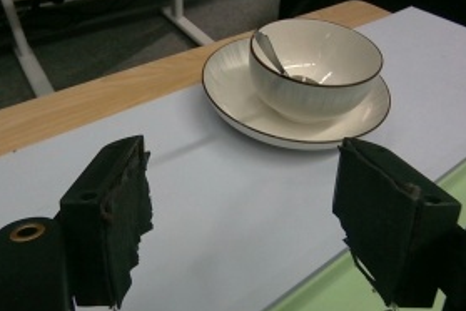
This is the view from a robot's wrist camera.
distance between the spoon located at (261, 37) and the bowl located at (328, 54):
7cm
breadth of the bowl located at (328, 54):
11cm
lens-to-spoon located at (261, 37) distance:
34cm
